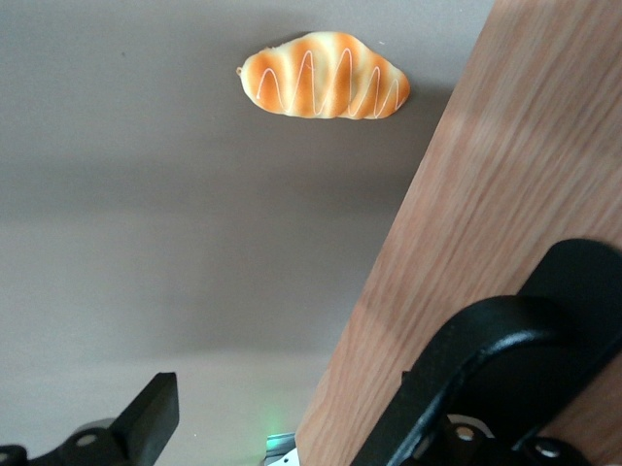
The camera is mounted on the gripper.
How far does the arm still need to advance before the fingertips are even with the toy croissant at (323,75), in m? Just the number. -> 0.135
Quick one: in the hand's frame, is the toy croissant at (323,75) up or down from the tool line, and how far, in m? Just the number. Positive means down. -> -0.150
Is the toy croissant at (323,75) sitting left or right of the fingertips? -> right
